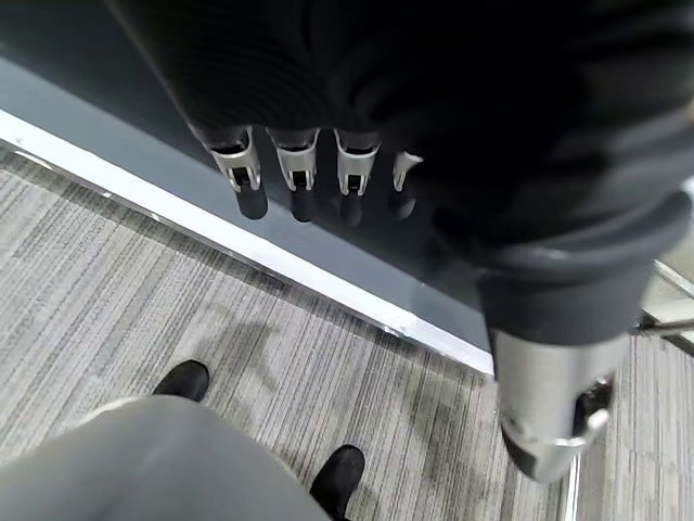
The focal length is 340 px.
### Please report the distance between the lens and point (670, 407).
~0.989 m.

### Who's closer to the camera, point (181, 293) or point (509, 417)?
Point (509, 417).

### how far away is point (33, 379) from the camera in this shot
~0.492 m.

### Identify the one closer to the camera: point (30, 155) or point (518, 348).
Point (518, 348).

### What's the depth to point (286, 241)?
~0.532 m.

